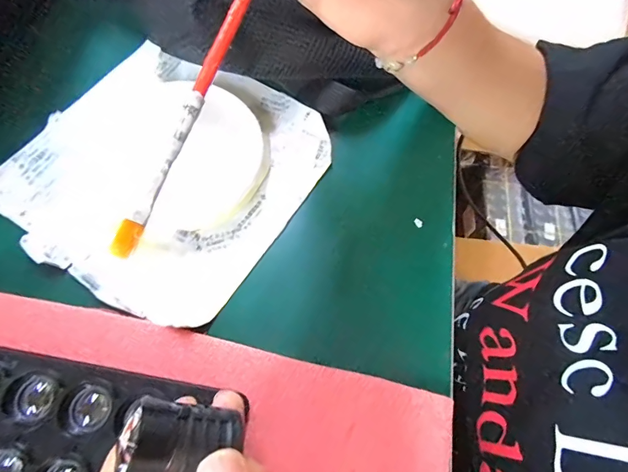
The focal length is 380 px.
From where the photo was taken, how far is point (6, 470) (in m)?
0.17

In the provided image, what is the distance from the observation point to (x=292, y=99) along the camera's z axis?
30.3 cm

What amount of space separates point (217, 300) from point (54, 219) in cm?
13.1

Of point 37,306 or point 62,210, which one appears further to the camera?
point 62,210

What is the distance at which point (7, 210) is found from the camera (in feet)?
0.85

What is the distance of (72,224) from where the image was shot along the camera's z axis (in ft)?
0.86

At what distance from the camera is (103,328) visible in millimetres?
228

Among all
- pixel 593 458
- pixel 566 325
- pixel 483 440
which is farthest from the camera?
pixel 483 440

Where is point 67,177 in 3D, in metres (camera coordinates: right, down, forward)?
(-0.181, -0.043, 0.276)

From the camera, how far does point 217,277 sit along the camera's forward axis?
0.817ft

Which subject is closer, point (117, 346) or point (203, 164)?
point (117, 346)

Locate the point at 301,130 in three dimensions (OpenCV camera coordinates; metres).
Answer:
(-0.010, -0.082, 0.294)

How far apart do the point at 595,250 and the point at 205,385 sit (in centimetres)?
24.0

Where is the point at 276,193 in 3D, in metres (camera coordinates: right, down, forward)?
(-0.028, -0.031, 0.278)

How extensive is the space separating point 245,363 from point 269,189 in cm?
12.3

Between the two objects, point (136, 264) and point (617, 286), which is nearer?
point (617, 286)

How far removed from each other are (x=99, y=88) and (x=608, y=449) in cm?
40.2

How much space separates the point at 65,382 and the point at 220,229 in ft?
0.41

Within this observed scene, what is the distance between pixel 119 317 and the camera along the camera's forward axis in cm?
23.2

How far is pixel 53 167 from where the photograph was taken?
277 mm

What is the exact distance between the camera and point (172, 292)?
0.794ft

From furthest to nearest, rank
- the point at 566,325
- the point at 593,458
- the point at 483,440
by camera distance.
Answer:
the point at 483,440 → the point at 566,325 → the point at 593,458

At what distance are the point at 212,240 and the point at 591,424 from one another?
245 mm
